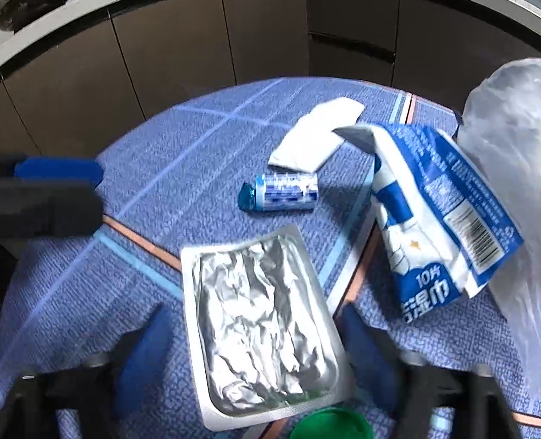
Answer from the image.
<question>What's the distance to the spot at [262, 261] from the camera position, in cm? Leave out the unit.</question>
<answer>13.9</answer>
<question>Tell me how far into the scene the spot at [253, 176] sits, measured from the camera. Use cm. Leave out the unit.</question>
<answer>19.5</answer>
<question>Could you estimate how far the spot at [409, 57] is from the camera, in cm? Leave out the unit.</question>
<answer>56.7</answer>
